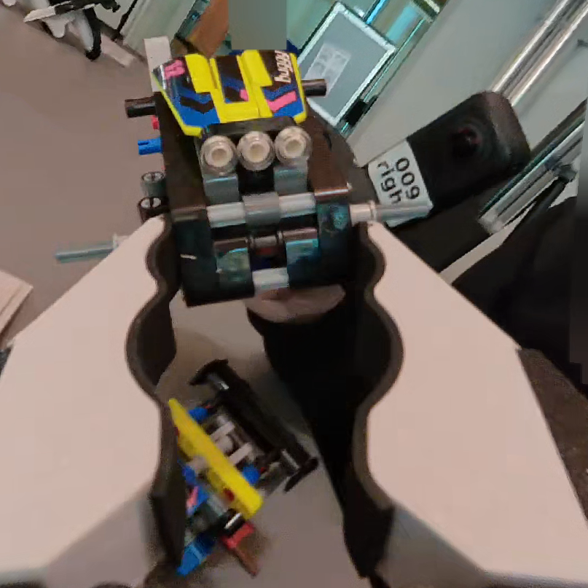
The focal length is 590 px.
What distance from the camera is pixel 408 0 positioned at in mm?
4993

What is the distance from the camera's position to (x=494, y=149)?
291 mm

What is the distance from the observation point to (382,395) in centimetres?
9.2

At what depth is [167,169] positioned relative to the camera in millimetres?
133

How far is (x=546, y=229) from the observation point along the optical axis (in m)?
0.424

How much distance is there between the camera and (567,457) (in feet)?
0.257

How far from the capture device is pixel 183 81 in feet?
0.446

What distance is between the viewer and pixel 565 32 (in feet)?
12.069

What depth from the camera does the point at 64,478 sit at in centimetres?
7.2
